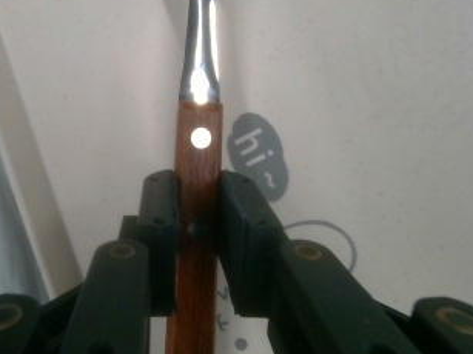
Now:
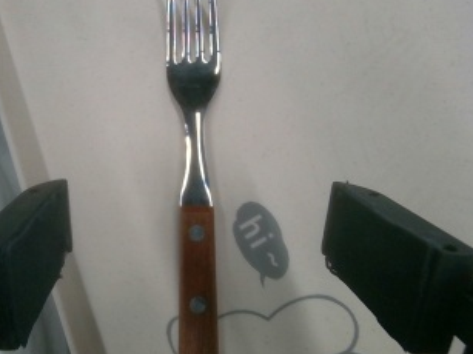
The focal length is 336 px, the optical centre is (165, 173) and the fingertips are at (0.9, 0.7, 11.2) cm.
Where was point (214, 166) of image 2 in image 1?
[219, 62]
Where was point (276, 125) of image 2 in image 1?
[290, 20]
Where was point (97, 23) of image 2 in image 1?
out of view
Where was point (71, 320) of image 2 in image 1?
[35, 220]
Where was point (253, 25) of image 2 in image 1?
out of view
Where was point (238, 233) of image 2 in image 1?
[232, 148]
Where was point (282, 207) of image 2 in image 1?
[287, 121]
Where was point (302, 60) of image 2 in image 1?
out of view
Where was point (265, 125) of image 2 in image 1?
[277, 19]
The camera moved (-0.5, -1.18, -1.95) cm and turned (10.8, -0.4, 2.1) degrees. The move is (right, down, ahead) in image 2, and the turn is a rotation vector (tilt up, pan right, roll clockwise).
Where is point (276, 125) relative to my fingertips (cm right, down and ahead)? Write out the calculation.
Match in image 1: (290, 20)
Lens distortion: small
With the camera's turn undone = (290, 20) rotated by (-10.8, 0.4, -2.1) degrees = (280, 87)
Shift in y = 87 - 125 = -38 px
Pixels from centre = 87 - 173 = -86 px
Depth = (focal length * move down - pixels from centre * move ahead) / shift = (336 * (-1.18) - (-86) * (-1.95)) / (-38) = (-396.48 - 167.7) / (-38) = -564.18 / (-38) = 14.8 cm
Right of the camera = (x - centre x) * depth / focal length = (276 - 165) * 14.8 / 336 = 4.9 cm
Down from the camera = (y - centre y) * depth / focal length = (125 - 173) * 14.8 / 336 = -2.1 cm
From the fingertips = (right, down, depth) - fingertips = (4.9, -2.1, 14.8) - (0.9, 0.7, 11.2) = (4.0, -2.8, 3.6) cm
Between the fingers? no
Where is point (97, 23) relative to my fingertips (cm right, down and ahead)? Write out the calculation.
Match in image 1: out of view, so can't triangulate
Estimated depth: about 15.9 cm
Right of the camera = (x - centre x) * depth / focal length = (97 - 165) * 15.9 / 336 = -3.2 cm
Down from the camera = (y - centre y) * depth / focal length = (23 - 173) * 15.9 / 336 = -7.1 cm
From the fingertips = (right, down, depth) - fingertips = (-3.2, -7.1, 15.9) - (0.9, 0.7, 11.2) = (-4.1, -7.8, 4.7) cm
Between the fingers? no
